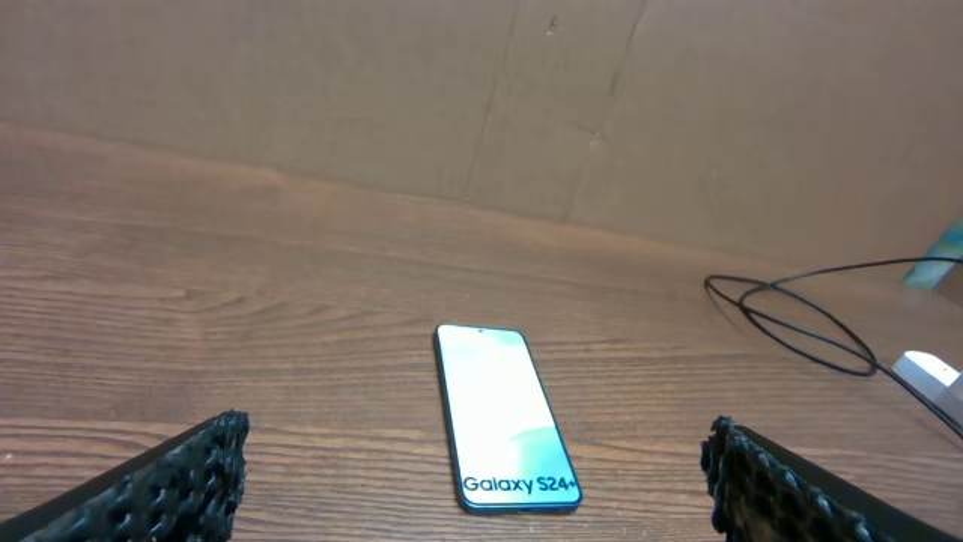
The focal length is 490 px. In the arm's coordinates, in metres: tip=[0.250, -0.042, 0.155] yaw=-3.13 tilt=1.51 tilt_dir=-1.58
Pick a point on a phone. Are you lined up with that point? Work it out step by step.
Phone: pixel (509, 453)
Spot straight below the gripper: below the picture
Gap right in the picture ≈ 0.063 m
Gap up in the picture ≈ 0.137 m
Picture right, in the arm's axes = (cos(yaw), sin(yaw)) = (cos(-3.13), sin(-3.13)) = (-1.000, -0.012)
Picture up, in the arm's axes = (-sin(yaw), cos(yaw)) = (0.012, -1.000)
Move = gap right * picture right + gap up * picture up = 0.063 * (-1.000, -0.012) + 0.137 * (0.012, -1.000) = (-0.061, -0.138) m
Goal = tip + move = (0.250, -0.042) + (-0.061, -0.138) = (0.189, -0.180) m
Distance to move = sqrt((-0.061)^2 + (-0.138)^2) = 0.151 m
Lined up (within 0.02 m)? 0.151 >= 0.02, so no
